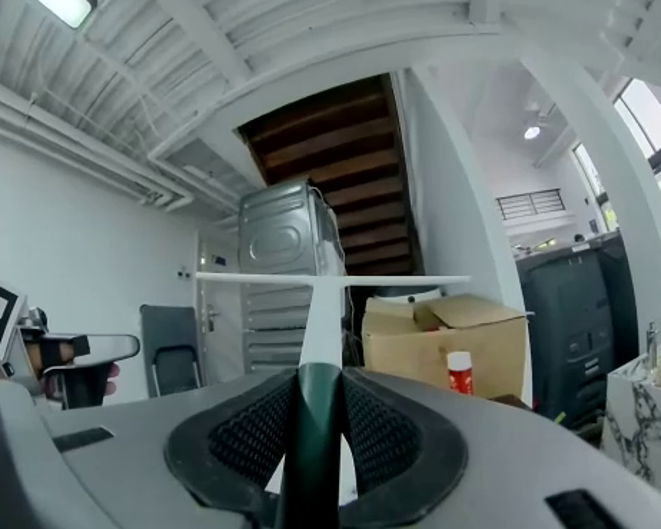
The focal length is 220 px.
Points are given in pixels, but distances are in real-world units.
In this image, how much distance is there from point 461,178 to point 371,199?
109.4 centimetres

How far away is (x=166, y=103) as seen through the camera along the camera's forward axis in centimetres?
108.8

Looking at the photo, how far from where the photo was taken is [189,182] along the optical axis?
1.762 meters

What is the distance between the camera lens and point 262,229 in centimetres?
118.5

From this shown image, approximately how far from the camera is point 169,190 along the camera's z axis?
1818 mm

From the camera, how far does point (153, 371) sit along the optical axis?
1471mm

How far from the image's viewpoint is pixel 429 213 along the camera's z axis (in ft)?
5.806

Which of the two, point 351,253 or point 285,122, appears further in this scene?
point 351,253

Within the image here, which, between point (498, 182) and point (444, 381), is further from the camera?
point (498, 182)

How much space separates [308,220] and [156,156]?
1465 millimetres

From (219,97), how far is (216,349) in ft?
8.673

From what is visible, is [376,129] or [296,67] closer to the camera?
[296,67]

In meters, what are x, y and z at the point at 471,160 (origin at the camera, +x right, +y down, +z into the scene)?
(0.689, -0.503, 0.888)

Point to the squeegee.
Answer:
[319, 308]

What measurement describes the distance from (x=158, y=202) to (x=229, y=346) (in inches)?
78.07

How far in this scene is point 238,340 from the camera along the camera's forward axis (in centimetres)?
282.2

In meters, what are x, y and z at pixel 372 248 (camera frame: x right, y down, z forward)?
(0.493, -0.191, 2.491)

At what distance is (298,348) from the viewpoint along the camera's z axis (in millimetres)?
1019
